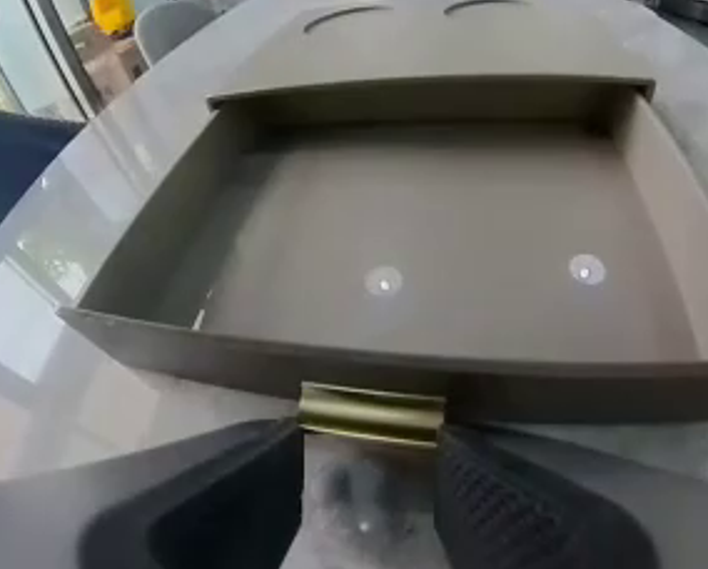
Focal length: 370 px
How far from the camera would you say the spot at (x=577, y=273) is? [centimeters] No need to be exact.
Approximately 13 centimeters.
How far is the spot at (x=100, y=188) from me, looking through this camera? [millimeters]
Somewhere near 253 millimeters.
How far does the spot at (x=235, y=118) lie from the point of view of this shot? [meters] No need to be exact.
Looks like 0.17 meters.
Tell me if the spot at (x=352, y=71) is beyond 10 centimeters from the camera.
Yes
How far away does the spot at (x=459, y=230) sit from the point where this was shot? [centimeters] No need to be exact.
Its depth is about 13 centimeters.
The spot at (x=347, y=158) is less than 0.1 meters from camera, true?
No
